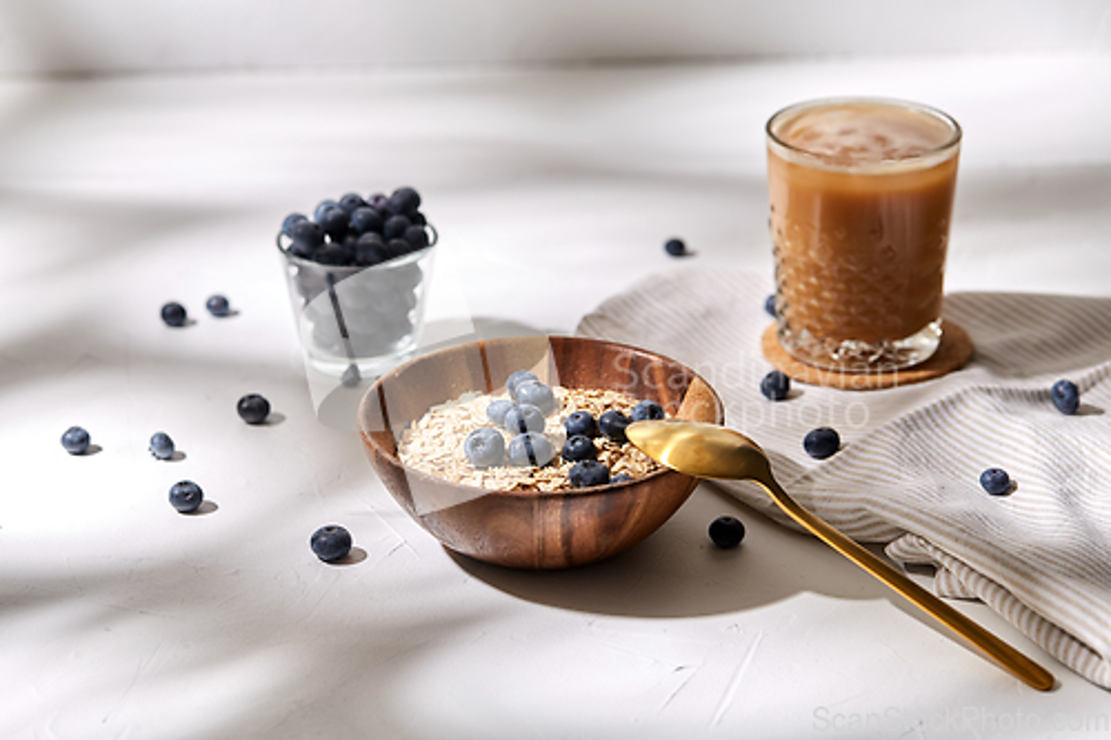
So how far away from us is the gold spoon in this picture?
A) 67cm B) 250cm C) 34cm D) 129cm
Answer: A
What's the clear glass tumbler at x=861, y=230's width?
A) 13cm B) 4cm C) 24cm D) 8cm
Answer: D
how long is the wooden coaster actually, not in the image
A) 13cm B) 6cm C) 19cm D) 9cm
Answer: D
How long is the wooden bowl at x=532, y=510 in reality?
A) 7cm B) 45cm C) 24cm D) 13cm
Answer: D
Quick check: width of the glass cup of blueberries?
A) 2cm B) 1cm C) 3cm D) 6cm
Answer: D
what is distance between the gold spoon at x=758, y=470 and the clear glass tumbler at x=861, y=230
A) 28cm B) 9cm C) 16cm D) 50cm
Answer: C
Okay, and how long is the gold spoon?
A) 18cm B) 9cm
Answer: A
